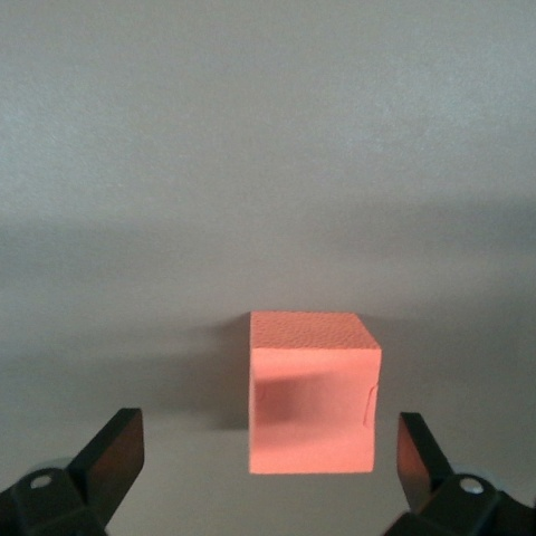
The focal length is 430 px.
**Is the width of the orange block seen at 312,391 above 1.2 inches? Write 1 for yes and 0 for no.**
1

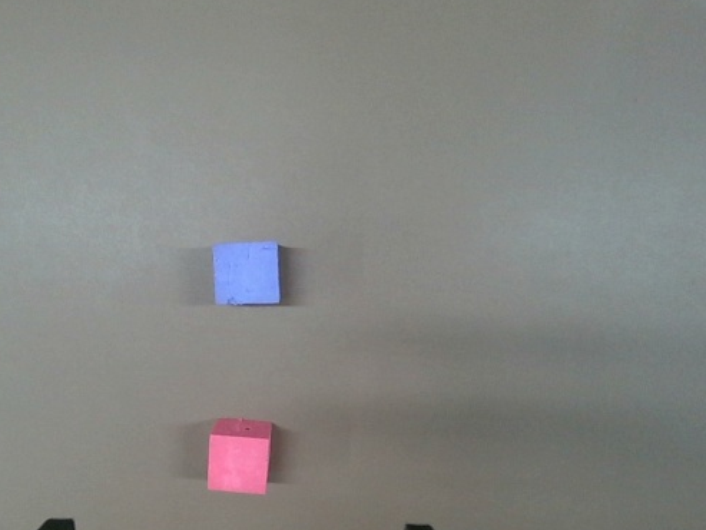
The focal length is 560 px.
**Is the width of the purple-blue cube seen at 247,272 above 3 inches? Write 1 for yes and 0 for no.**
0

